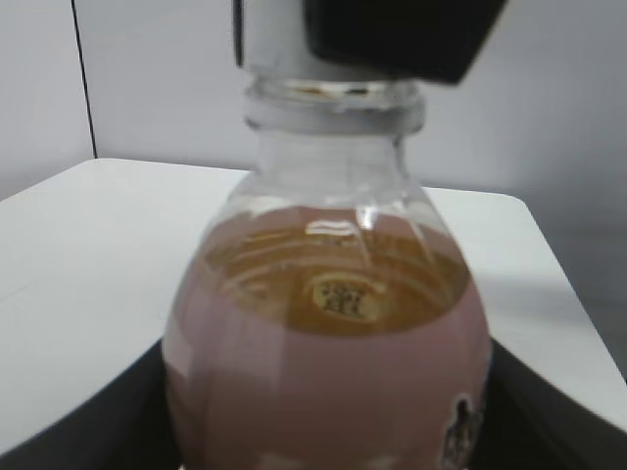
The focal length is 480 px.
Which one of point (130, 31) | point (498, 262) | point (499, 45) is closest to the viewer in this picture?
point (498, 262)

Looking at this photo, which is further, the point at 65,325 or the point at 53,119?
the point at 53,119

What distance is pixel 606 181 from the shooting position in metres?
0.57

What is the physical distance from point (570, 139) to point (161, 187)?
490 millimetres

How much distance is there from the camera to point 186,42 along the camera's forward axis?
2.040ft

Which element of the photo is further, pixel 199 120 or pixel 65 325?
pixel 199 120

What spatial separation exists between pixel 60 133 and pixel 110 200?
0.18 metres

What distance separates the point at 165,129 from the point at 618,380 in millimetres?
592

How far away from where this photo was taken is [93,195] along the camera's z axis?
0.57 meters

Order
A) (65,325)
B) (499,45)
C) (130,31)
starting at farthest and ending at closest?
(130,31)
(499,45)
(65,325)

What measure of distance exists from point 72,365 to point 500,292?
0.32 meters

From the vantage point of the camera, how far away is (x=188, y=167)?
2.215 feet

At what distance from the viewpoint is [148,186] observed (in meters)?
0.60

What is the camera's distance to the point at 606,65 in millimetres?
519

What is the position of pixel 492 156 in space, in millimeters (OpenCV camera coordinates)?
(219, -77, 592)

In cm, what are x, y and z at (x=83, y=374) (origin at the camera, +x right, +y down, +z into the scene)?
(-14.2, 9.6, 30.0)

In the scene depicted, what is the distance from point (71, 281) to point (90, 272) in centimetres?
1.7

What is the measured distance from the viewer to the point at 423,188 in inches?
24.09

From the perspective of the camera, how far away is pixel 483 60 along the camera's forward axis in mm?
551

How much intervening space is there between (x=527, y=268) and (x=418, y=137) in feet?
0.77

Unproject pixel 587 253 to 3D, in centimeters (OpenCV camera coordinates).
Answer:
(34.2, 4.3, 60.8)

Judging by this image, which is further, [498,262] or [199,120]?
[199,120]

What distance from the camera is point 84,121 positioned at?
2.257 ft
